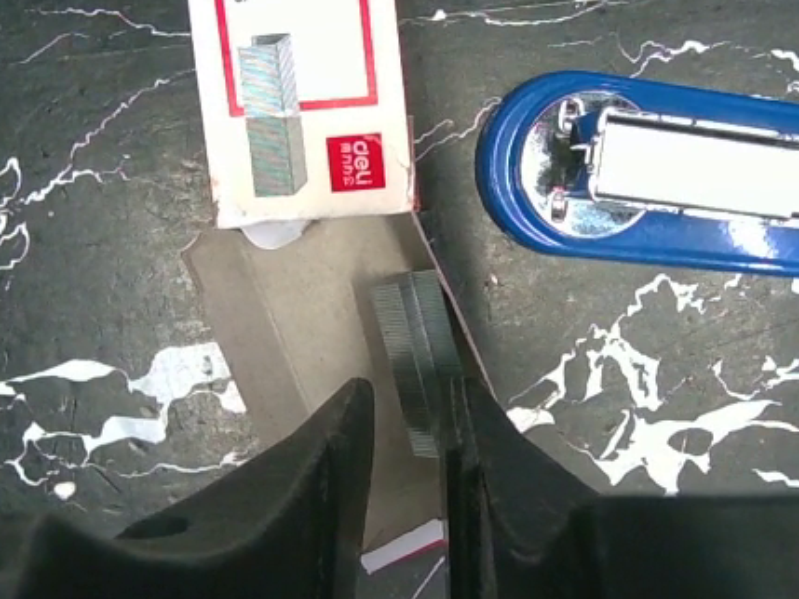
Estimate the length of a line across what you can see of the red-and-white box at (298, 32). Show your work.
Real size ~ 3.6 cm
Opposite edges: (194, 43), (396, 22)
Size in pixels = sqrt((396 - 194)**2 + (43 - 22)**2) = 203 px
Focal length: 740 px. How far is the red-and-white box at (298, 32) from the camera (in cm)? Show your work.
Depth = focal length * real size / size in pixels = 740 * 3.6 / 203 = 13.1 cm
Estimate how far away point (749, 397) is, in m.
0.163
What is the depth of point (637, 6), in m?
0.148
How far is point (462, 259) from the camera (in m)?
0.154
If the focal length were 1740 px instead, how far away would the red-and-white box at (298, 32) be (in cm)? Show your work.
Depth = focal length * real size / size in pixels = 1740 * 3.6 / 203 = 30.9 cm
